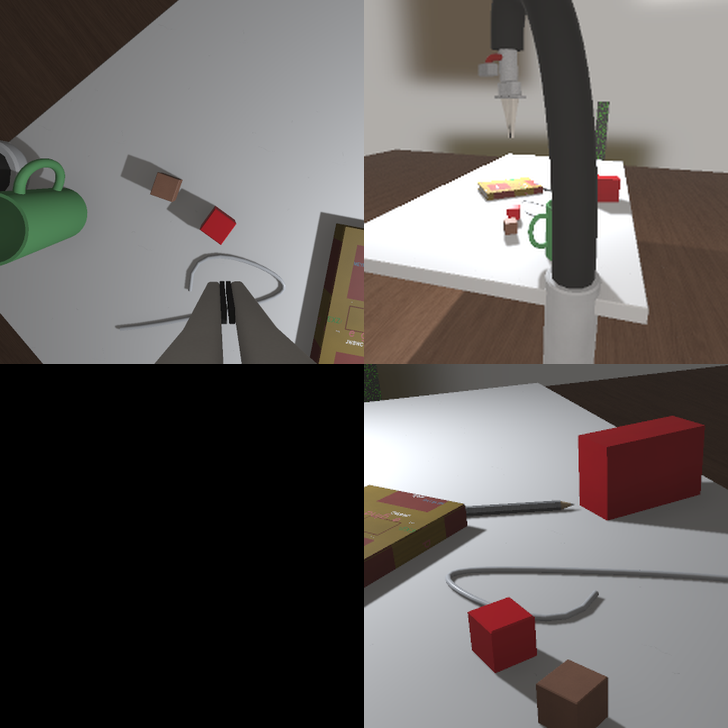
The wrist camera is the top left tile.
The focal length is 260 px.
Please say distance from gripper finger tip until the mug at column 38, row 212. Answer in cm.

About 21.3 centimetres

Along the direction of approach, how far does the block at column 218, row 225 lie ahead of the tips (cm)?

About 17.4 centimetres

